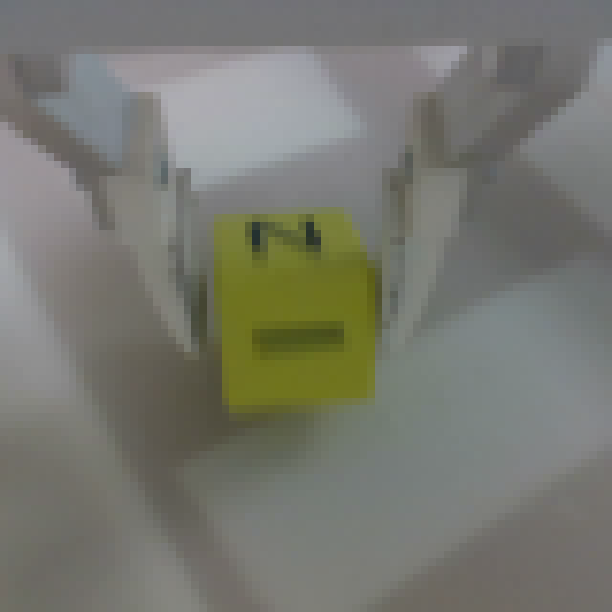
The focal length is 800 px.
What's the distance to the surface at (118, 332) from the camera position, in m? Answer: 0.201 metres.
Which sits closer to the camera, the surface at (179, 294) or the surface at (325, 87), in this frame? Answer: The surface at (179, 294).
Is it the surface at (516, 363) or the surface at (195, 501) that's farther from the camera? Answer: The surface at (516, 363).
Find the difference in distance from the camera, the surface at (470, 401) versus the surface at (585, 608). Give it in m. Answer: 0.030 metres.
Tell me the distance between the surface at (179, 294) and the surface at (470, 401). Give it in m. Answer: 0.074 metres.
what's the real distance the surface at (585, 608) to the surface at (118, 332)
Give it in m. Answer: 0.122 metres.
